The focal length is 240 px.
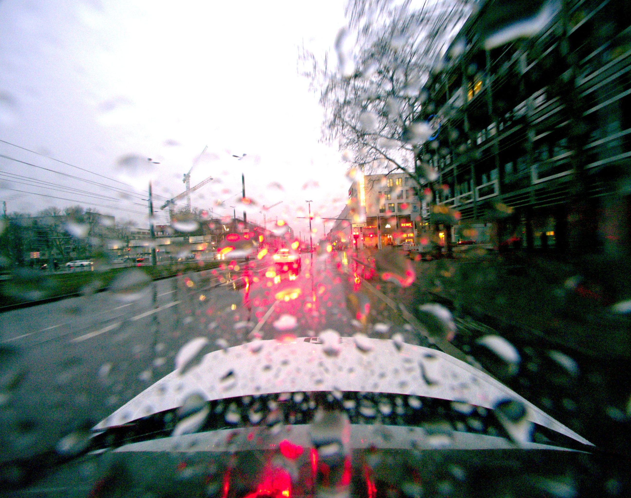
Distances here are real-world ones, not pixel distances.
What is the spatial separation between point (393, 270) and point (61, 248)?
43.7m

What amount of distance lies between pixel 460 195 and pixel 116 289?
24.8 m

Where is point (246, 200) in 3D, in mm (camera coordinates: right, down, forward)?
(-10113, -6357, 32632)

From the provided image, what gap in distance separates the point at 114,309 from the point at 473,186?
23016mm

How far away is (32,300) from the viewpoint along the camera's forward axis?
783 cm

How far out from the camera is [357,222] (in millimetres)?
32865

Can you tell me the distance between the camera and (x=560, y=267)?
27.1ft

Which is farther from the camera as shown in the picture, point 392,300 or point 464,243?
point 464,243

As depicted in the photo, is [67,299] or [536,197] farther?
[536,197]

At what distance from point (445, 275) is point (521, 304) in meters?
5.06

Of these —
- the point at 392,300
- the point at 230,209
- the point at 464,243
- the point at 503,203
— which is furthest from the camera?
the point at 464,243

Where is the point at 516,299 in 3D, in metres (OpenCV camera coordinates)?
(4.91, 1.28, 5.90)

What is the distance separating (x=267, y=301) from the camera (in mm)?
6826

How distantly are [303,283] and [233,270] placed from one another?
17.4 metres

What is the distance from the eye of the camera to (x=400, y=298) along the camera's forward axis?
6.81 meters

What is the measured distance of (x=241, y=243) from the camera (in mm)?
32704

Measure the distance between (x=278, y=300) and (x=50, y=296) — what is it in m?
8.70

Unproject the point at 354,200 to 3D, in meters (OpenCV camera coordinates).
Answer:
(4.86, -6.46, 32.88)

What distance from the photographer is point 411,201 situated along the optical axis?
29033mm

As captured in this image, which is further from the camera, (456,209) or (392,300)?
(456,209)

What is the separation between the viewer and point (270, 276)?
18.3 metres

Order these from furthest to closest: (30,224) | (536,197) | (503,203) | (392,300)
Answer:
(30,224), (503,203), (536,197), (392,300)

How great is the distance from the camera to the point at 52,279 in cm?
1733
